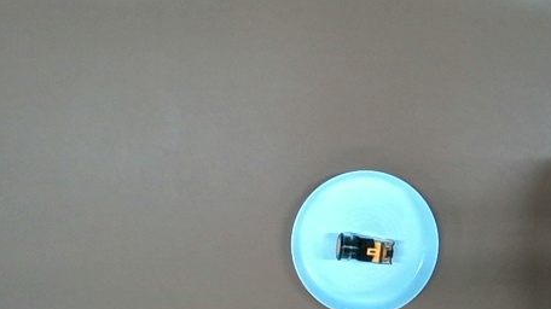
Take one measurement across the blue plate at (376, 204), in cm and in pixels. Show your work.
Real size ≈ 18.6 cm
Edges: (291, 244), (438, 244)
Size in the image = 438 - 291 = 147 px
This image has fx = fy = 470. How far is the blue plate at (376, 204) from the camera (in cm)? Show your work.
Distance = focal length × real size / size in the image = 470 × 18.6 / 147 = 59.5 cm
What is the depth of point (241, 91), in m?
0.60
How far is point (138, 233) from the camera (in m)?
0.61
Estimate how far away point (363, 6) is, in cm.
59.8
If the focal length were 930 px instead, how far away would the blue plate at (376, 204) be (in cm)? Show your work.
Distance = focal length × real size / size in the image = 930 × 18.6 / 147 = 117.7 cm
